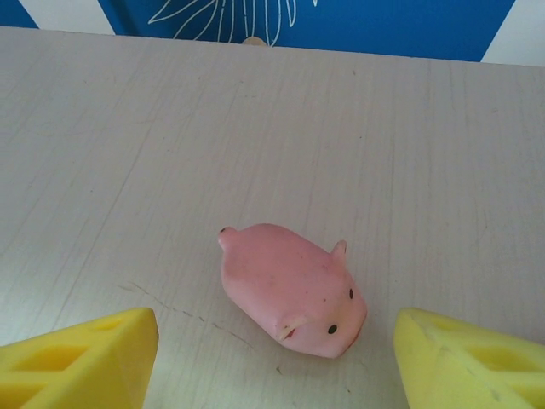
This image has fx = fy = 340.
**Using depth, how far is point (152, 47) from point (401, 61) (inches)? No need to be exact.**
5 in

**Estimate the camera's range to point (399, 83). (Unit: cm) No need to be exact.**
16 cm

